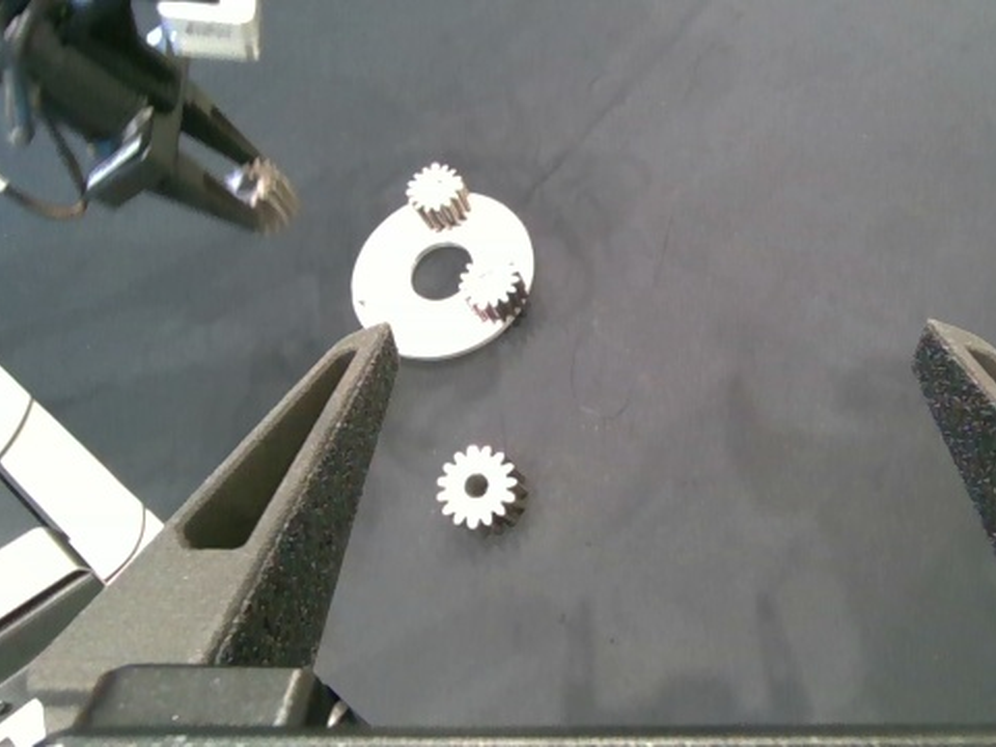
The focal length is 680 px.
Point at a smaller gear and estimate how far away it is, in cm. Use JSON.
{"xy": [482, 496], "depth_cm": 42.0}
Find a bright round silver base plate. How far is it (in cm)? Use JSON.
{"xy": [440, 330], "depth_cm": 47.7}
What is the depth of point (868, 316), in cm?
44.7
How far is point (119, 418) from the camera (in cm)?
50.1
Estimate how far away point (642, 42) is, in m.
0.56
